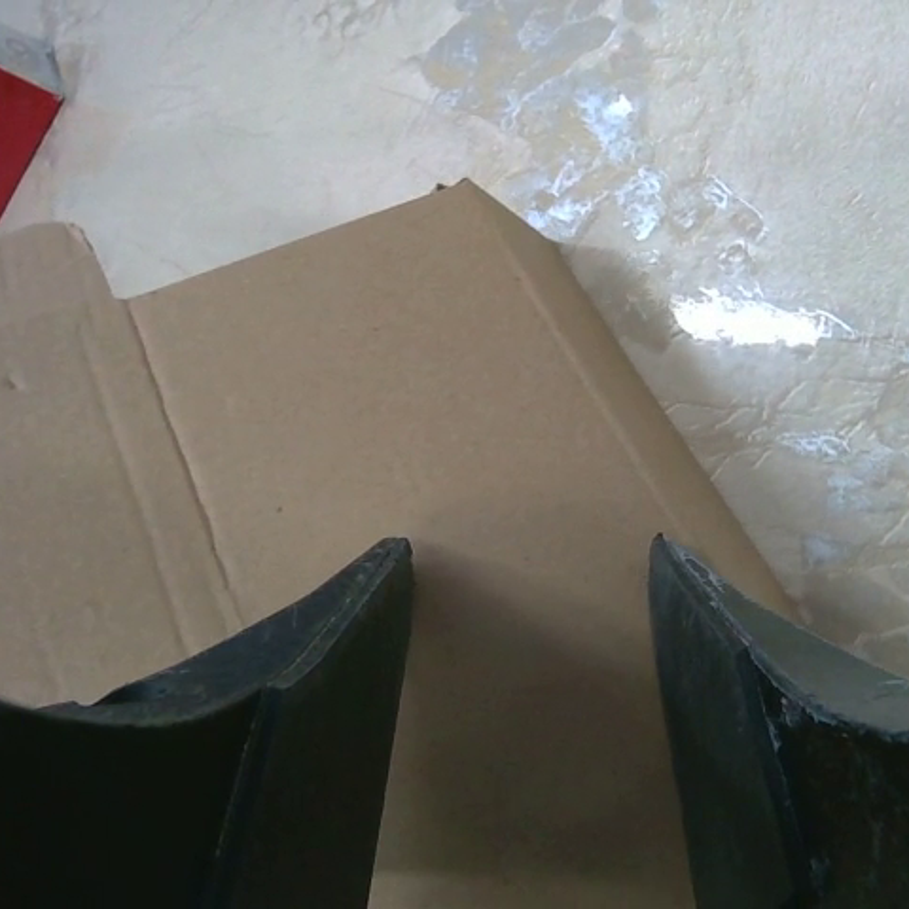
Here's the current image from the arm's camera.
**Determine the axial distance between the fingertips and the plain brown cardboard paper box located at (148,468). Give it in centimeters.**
2.1 centimeters

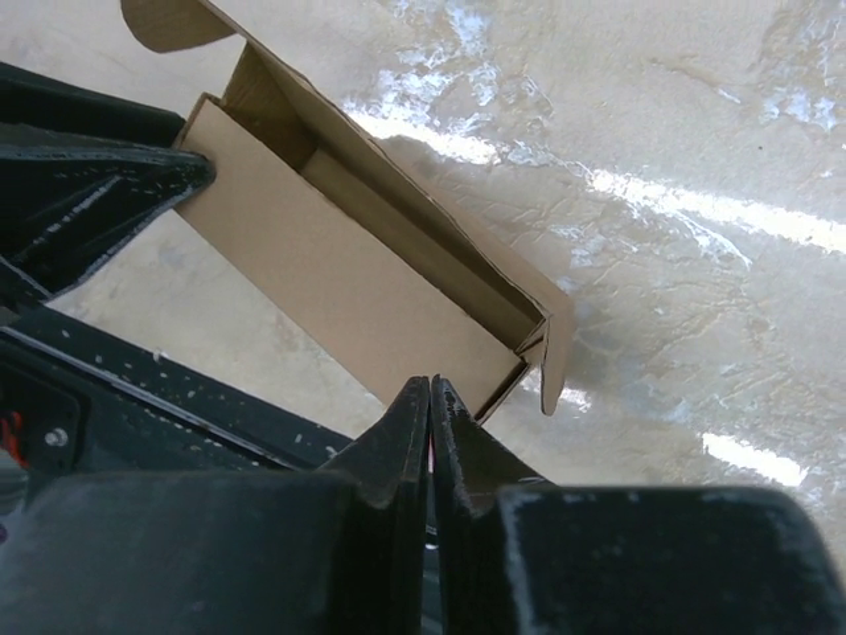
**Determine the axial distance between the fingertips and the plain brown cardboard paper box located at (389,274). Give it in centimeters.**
6.1 centimeters

